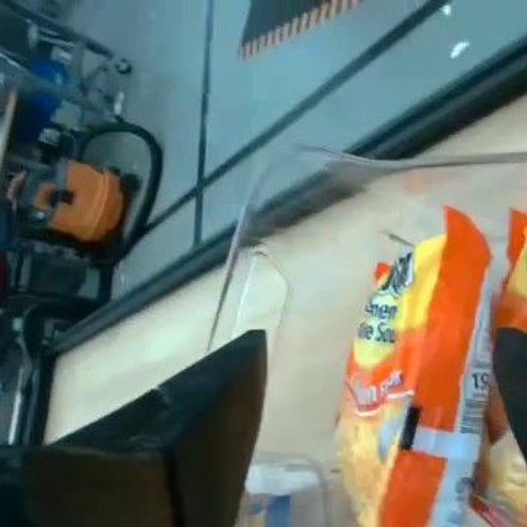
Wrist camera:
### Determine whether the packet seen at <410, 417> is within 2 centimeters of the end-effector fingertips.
No

